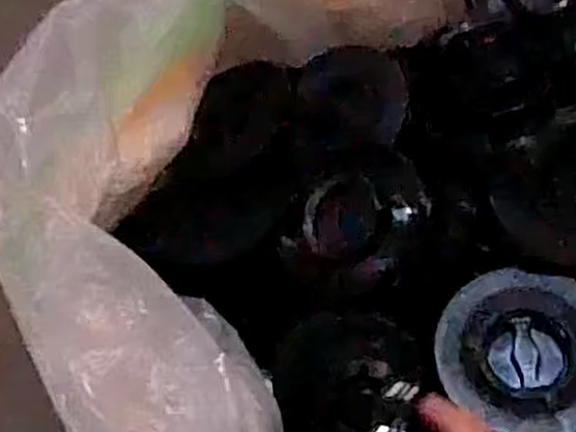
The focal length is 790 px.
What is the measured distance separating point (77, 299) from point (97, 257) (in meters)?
0.02

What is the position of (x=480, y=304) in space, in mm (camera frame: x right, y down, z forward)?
(144, 66, 585)

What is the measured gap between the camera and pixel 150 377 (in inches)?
16.84

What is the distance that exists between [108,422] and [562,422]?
30.0 cm

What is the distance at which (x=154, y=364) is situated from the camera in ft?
1.41

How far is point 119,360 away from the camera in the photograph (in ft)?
1.40

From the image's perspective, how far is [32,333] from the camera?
44.1 centimetres

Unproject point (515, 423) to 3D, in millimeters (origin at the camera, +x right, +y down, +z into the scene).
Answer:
(156, 143, 539)

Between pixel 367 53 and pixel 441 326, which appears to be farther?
pixel 367 53

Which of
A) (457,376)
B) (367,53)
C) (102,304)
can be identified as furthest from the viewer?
(367,53)

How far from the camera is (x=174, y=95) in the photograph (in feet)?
2.05

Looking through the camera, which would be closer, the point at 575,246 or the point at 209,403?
the point at 209,403

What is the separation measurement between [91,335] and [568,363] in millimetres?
326

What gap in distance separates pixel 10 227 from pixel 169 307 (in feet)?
0.31

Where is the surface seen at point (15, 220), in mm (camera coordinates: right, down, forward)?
(-144, 2, 440)

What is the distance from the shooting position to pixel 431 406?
0.47 m

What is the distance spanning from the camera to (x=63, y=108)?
456mm

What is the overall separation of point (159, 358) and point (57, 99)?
155 mm

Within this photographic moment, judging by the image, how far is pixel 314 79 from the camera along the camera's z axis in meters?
0.70

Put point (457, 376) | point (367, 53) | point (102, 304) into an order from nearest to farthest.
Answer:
1. point (102, 304)
2. point (457, 376)
3. point (367, 53)

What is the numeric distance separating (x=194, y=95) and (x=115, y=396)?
0.30 metres

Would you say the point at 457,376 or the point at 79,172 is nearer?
the point at 79,172

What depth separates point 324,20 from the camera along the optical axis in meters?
0.71
